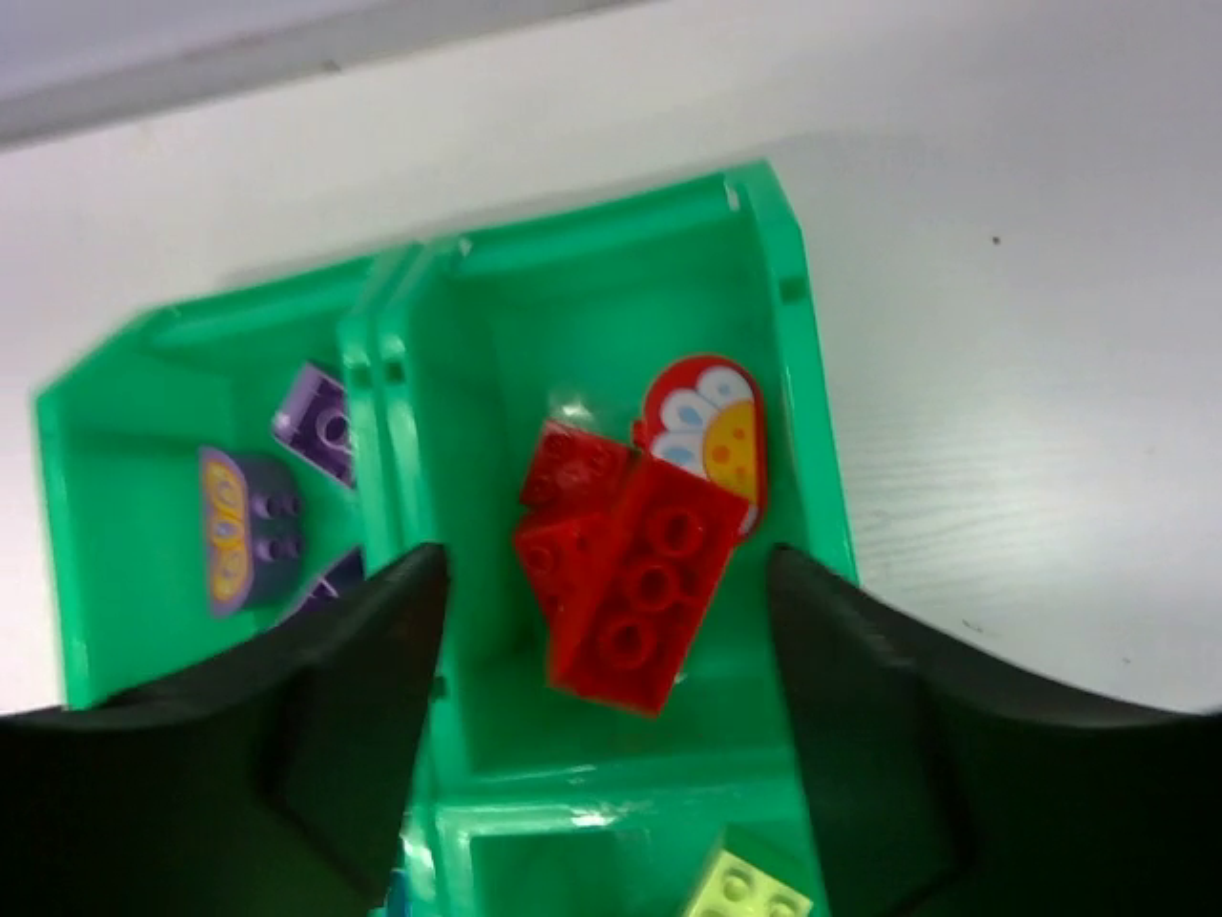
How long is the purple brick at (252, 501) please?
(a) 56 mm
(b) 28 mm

a

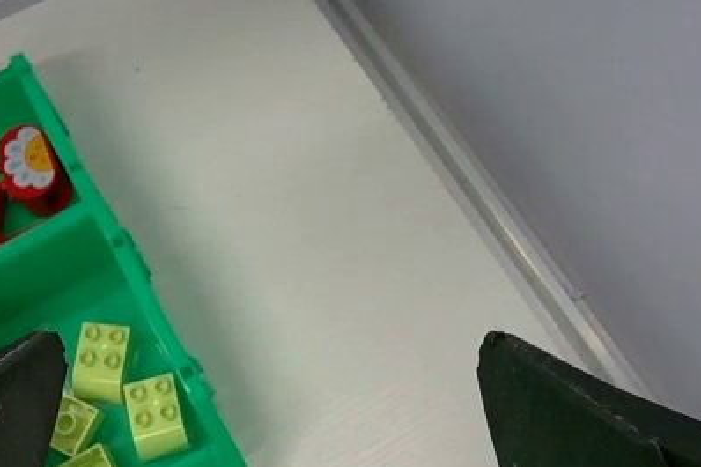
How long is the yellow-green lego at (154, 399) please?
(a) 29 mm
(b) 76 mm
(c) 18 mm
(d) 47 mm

d

